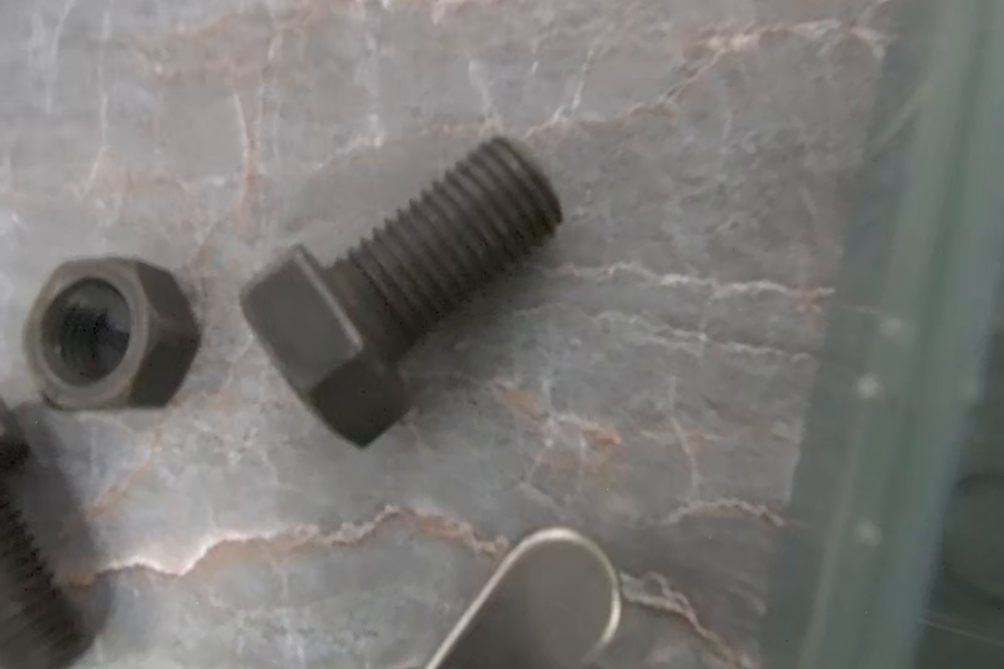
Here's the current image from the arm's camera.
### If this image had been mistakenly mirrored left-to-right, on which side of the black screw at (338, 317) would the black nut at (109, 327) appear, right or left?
right

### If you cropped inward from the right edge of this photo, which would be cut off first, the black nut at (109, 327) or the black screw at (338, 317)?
the black screw

